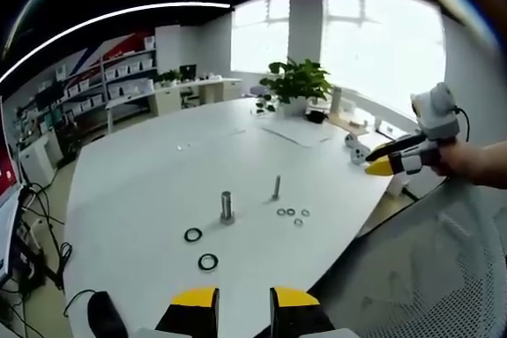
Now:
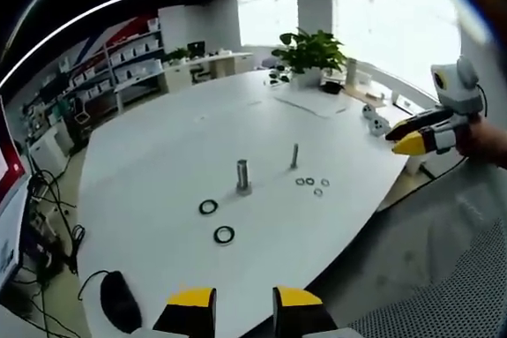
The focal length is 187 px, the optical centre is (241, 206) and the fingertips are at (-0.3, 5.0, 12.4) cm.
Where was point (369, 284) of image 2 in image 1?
[351, 306]
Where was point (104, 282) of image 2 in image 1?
[91, 301]
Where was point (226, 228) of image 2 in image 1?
[209, 256]
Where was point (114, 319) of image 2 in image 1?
[101, 337]
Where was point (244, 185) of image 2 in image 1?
[228, 216]
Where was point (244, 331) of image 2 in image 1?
out of view
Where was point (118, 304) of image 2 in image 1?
[105, 323]
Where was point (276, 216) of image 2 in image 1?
[258, 245]
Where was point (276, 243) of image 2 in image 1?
[258, 270]
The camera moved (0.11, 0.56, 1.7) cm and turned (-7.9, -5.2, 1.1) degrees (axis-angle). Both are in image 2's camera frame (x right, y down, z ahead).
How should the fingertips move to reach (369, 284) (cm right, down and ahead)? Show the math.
In image 1: (351, 306)
Lens distortion: too large to triangulate
Estimated depth ≈ 21.8 cm
Right of the camera ≈ 19.7 cm
Down from the camera ≈ 12.0 cm
From the fingertips = (right, down, depth) − fingertips = (19.7, 12.0, 21.8) − (-0.3, 5.0, 12.4) = (20.0, 7.0, 9.4) cm
If I closed now, would that point be between the fingertips? no
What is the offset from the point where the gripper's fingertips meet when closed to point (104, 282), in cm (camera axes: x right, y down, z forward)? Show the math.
In image 1: (91, 301)
Lens distortion: too large to triangulate
Estimated depth ≈ 23.4 cm
Right of the camera ≈ -23.2 cm
Down from the camera ≈ 12.9 cm
From the fingertips = (right, down, depth) − fingertips = (-23.2, 12.9, 23.4) − (-0.3, 5.0, 12.4) = (-22.9, 7.9, 11.0) cm
If I closed now, would that point be between the fingertips? no
